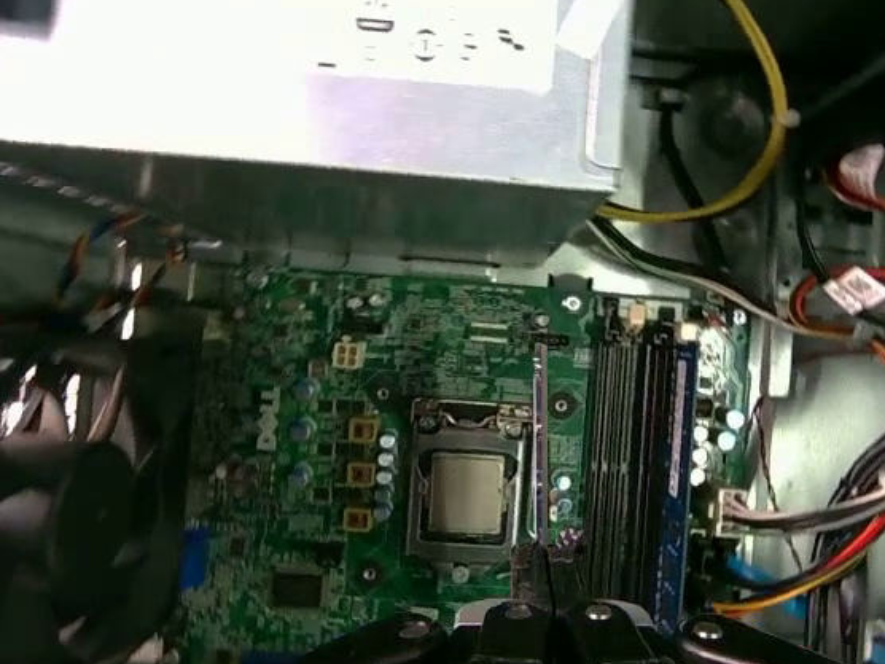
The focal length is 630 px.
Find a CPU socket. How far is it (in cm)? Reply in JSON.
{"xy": [468, 448], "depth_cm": 26.0}
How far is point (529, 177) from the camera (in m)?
0.13
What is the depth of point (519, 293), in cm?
26.8
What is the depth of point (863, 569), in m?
0.22
